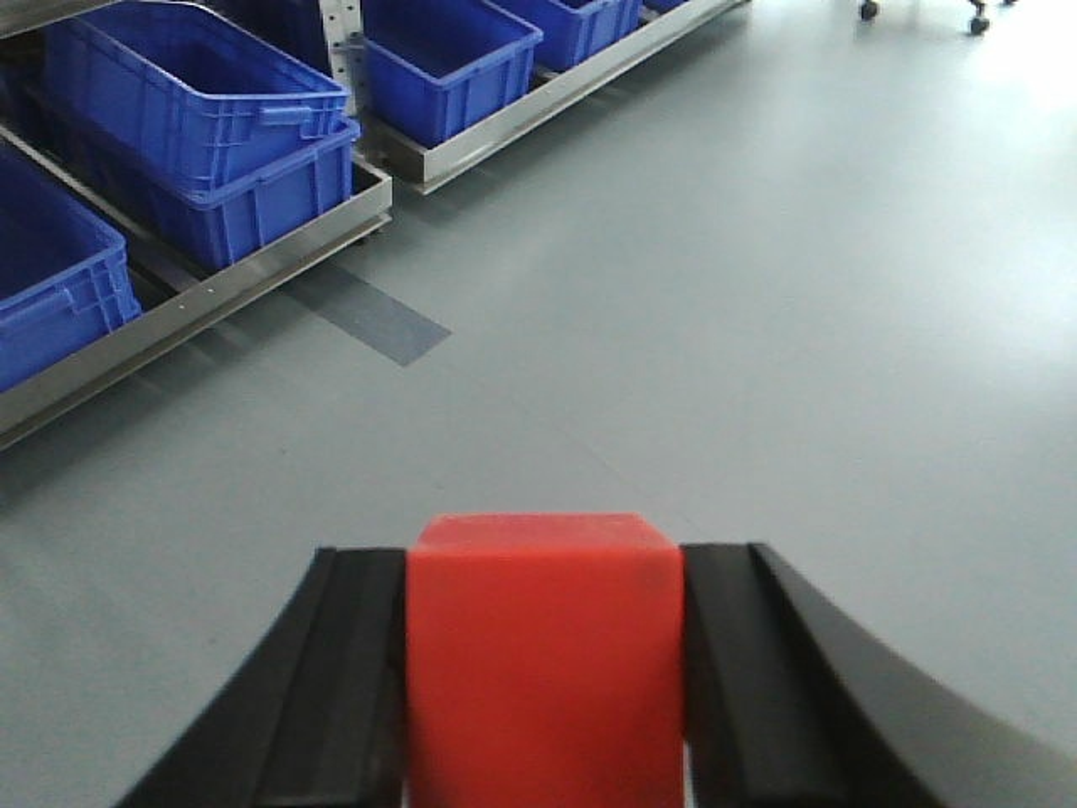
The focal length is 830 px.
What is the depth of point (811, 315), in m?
1.686
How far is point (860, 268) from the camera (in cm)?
180.7
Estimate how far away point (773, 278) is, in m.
1.780
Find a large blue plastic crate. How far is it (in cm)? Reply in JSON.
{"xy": [64, 285], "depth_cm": 117.9}
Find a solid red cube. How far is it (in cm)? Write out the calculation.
Pixel: (544, 618)
Edges: (408, 661), (680, 661)
Size in pixels = 680 - 408 = 272 px
Physical size ≈ 3.5 cm
Depth = focal length * physical size / size in pixels = 830 * 3.5 / 272 = 10.7 cm
